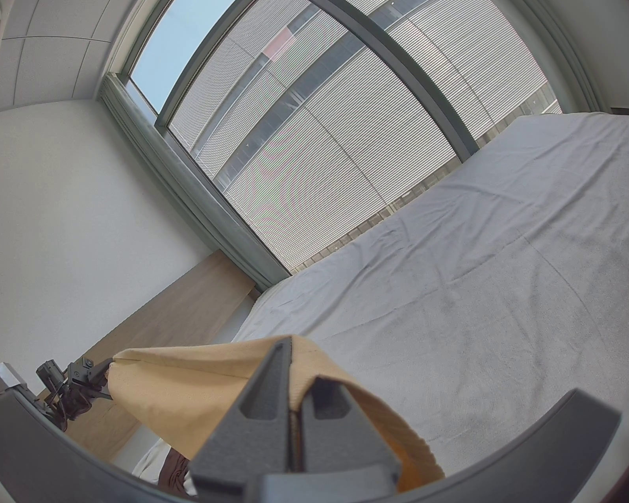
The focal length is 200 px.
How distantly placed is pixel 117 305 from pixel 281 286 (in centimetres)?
98.8

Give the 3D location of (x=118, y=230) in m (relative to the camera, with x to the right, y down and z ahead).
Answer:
(-1.215, -0.109, 0.922)

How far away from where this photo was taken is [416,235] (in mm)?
693

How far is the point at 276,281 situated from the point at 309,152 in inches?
35.24

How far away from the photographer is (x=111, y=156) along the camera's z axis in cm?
102.5

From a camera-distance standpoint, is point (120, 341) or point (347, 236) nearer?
point (120, 341)

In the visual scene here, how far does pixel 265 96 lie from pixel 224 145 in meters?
0.451

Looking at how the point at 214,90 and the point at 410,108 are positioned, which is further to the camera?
the point at 214,90

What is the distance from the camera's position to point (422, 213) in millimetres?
784

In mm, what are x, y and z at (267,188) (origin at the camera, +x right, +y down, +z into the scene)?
(-315, -422, 1294)

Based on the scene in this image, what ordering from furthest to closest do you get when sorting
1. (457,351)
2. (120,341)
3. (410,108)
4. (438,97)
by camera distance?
(410,108), (438,97), (120,341), (457,351)

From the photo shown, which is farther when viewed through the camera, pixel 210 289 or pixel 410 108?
pixel 210 289

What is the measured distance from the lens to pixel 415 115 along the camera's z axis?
0.917 metres

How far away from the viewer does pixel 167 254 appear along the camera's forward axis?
3.758 ft

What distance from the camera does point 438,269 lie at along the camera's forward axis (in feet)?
1.595

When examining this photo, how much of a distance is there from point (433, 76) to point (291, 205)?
1105 millimetres

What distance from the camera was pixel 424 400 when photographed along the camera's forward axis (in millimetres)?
267

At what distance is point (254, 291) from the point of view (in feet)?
4.891

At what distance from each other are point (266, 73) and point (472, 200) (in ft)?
4.264

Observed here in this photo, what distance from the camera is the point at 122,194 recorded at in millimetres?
1021

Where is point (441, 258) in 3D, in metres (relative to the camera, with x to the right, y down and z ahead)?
(0.344, 0.023, 0.510)

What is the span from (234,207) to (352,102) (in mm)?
1066

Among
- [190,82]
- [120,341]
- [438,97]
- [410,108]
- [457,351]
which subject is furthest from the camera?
[190,82]
